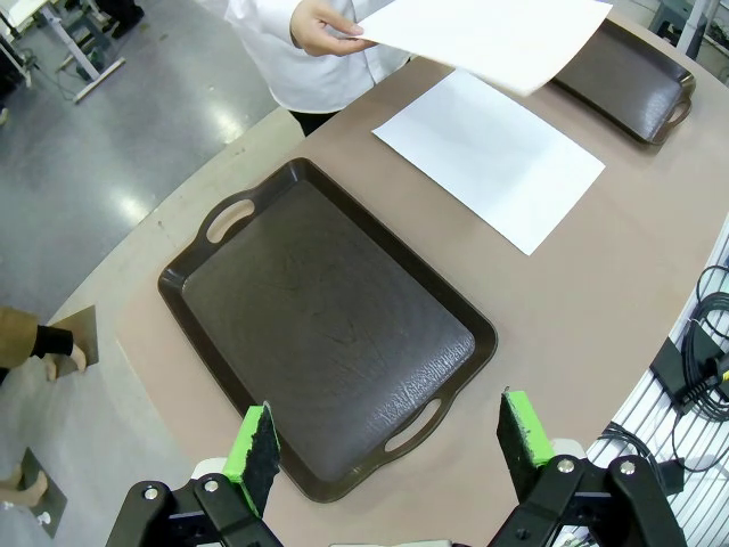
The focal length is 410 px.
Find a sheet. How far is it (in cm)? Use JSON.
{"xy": [497, 156], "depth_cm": 57.1}
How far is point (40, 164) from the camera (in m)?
2.108
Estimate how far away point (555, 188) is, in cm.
54.0
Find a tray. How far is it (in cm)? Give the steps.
Location: (310, 312)
Edge pixels: (239, 410), (398, 238)
Apparent size = sqrt((398 - 239)**2 + (410 - 238)**2) = 234 px
Physical size ~ 29.2 cm
Depth = focal length * physical size / apparent size = 410 * 29.2 / 234 = 51.2 cm
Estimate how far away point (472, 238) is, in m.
0.531
